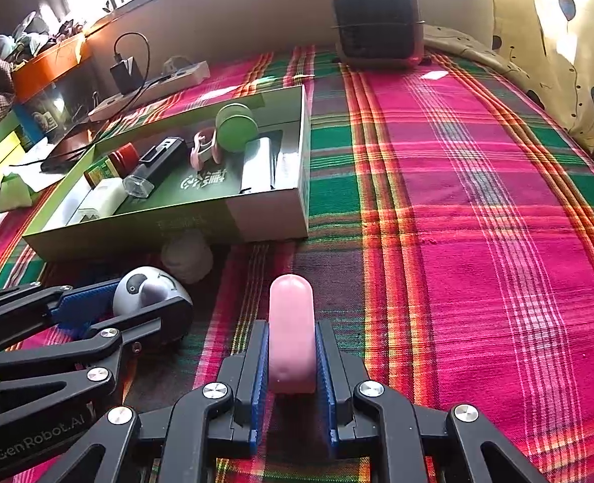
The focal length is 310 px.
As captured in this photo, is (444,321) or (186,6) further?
(186,6)

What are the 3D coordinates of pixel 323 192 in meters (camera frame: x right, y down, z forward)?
(0.017, -0.031, 0.197)

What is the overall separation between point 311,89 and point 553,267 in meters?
0.302

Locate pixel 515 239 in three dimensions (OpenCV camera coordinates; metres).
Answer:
(0.122, -0.002, 0.143)

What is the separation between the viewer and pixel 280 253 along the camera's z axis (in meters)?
0.170

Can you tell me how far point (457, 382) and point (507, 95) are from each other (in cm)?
32.8

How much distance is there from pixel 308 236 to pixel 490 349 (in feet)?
0.367

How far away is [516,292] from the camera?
12.4 centimetres

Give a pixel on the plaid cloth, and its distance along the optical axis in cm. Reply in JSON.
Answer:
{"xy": [467, 225], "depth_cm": 15.7}

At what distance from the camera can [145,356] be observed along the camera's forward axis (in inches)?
5.51

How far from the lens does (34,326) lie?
11.1 centimetres

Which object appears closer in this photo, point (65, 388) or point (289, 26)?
point (65, 388)

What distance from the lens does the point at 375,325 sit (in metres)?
0.131

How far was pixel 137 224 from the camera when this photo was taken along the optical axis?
171 millimetres

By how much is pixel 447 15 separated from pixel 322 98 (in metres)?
0.384

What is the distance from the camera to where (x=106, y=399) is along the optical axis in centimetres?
7.3

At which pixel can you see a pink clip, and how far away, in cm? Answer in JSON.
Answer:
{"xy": [291, 335], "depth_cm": 10.7}

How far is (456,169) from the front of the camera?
0.191m

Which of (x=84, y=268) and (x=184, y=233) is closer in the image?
(x=184, y=233)
